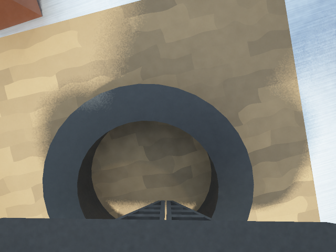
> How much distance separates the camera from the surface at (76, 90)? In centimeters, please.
14.9 centimeters
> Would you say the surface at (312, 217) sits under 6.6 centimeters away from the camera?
no
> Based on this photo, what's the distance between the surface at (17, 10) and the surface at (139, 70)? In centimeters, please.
6.9 centimeters
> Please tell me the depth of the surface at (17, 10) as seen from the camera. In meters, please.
0.128 meters
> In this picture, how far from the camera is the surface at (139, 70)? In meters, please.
0.147 meters
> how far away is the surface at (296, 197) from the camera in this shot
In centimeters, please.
15.7 centimeters
